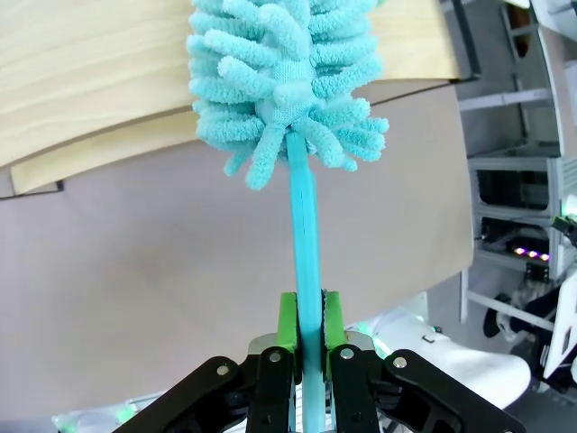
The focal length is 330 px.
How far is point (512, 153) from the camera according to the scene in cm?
191.8

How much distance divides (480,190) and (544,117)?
1528 millimetres

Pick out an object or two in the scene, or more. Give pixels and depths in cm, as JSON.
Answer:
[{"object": "fluffy turquoise duster", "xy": [284, 81], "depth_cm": 10.8}]

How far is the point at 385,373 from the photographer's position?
0.310 feet

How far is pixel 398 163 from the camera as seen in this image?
1.982 feet

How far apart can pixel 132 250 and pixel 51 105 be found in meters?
0.38

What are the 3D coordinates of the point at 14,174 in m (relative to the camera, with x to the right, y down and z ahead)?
(-0.294, -0.050, 0.259)

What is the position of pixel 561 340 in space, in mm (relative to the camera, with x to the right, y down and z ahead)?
(1586, 695, 1335)

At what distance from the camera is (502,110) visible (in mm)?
2079

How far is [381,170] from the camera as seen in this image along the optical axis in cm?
59.4

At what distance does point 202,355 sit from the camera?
0.53 m

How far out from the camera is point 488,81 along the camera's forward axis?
6.479ft

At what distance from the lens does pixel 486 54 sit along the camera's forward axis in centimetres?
194.7

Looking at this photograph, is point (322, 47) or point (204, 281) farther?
point (204, 281)

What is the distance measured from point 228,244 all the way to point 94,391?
379 millimetres

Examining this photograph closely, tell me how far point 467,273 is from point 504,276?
0.54 meters

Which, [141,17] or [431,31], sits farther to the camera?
[431,31]

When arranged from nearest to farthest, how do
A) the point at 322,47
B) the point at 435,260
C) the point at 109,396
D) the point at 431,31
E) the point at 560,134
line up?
the point at 322,47 < the point at 431,31 < the point at 109,396 < the point at 435,260 < the point at 560,134
